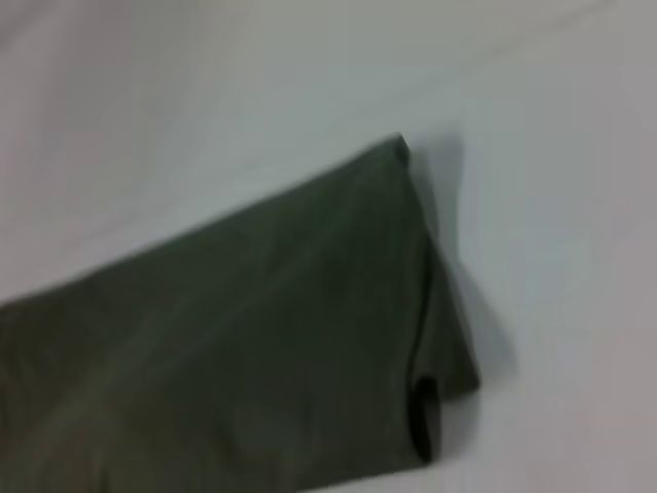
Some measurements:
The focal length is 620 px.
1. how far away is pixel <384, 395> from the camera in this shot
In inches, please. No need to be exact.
13
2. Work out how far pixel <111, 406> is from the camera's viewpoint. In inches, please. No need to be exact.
18
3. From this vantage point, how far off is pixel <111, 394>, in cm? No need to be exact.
46
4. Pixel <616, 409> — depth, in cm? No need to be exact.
25
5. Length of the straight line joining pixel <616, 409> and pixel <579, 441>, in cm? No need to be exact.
2
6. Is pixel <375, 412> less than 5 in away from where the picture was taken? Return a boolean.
false
